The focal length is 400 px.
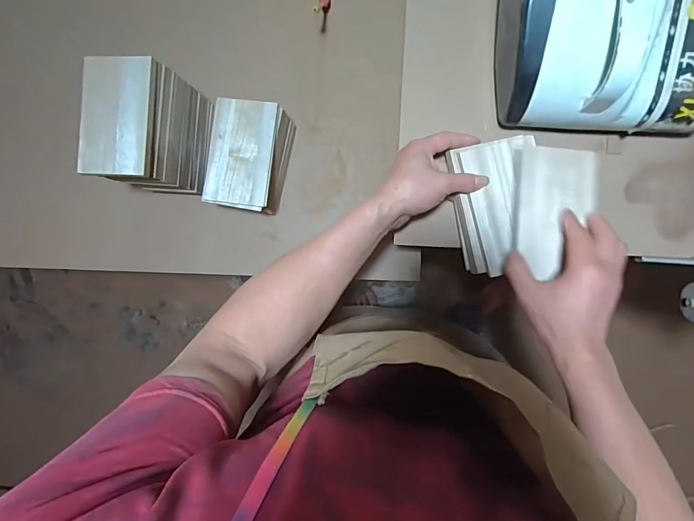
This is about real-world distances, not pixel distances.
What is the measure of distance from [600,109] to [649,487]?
38.5 cm

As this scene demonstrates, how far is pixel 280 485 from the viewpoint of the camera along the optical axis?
0.640 ft

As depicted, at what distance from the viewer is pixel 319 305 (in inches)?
16.70

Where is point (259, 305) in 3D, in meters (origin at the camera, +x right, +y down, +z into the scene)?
(-0.086, 0.044, 0.387)

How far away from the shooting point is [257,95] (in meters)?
0.841

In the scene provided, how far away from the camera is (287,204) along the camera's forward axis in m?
0.709

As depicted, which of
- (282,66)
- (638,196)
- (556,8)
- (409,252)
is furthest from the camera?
(282,66)

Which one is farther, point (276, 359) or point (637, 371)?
point (637, 371)

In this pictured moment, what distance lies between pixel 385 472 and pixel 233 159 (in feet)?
1.693

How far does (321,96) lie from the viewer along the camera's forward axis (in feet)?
2.477

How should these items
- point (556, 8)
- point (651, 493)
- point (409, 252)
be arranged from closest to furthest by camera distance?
point (651, 493)
point (556, 8)
point (409, 252)

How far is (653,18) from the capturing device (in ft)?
1.248

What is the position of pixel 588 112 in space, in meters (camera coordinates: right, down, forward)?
(0.276, -0.169, 0.454)

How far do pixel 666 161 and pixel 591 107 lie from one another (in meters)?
0.141

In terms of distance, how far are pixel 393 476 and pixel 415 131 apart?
1.496 ft

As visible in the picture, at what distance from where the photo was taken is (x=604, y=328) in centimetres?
40.5

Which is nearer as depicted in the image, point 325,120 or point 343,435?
point 343,435

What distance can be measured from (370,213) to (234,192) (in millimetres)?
274

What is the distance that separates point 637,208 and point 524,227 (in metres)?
0.174

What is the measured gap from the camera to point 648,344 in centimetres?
146.2

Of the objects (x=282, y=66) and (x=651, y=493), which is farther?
(x=282, y=66)

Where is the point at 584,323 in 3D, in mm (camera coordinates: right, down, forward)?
(241, 64, 404)

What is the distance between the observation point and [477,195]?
492 millimetres
